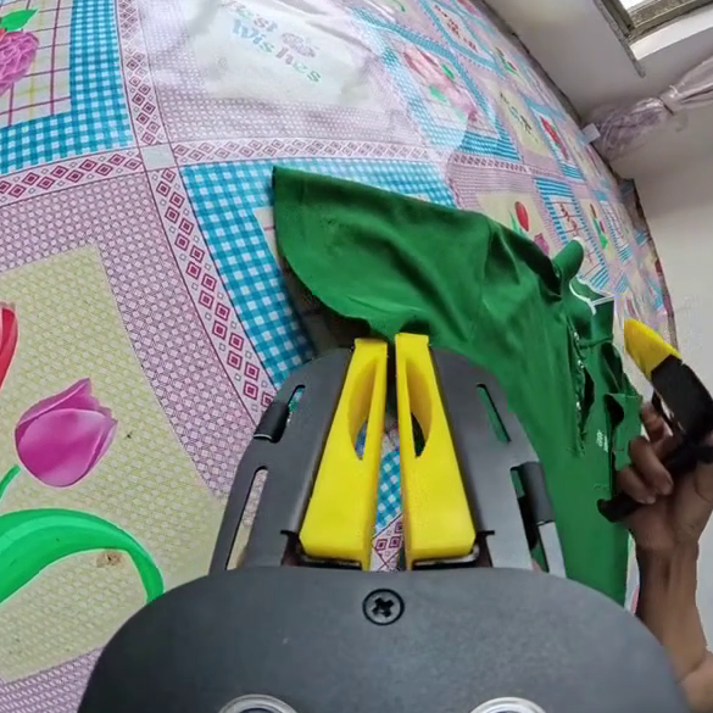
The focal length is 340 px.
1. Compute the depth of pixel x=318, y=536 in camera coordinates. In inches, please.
I'd say 2.6 inches.
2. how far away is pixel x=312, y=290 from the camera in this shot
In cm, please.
It's roughly 19.5 centimeters from the lens.
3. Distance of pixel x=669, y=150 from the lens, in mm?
Pixel x=669, y=150 sits about 1047 millimeters away.
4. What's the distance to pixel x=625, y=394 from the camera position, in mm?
Pixel x=625, y=394 sits about 530 millimeters away.
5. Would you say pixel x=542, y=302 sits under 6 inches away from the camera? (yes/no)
No
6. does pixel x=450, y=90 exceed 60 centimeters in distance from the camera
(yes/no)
No
